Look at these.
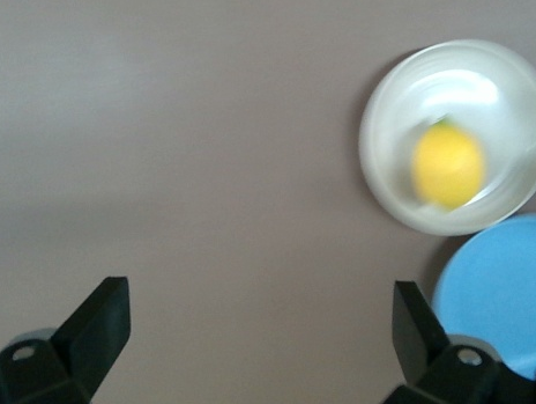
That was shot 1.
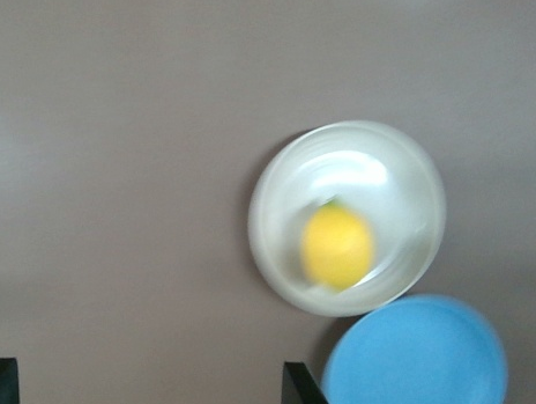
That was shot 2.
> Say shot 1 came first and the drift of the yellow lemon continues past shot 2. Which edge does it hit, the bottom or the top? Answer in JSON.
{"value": "the bottom"}
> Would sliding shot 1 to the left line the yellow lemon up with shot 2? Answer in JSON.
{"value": "yes"}
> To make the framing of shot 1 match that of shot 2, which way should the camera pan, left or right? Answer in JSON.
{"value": "right"}
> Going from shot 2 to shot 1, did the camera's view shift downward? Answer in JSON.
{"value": "yes"}
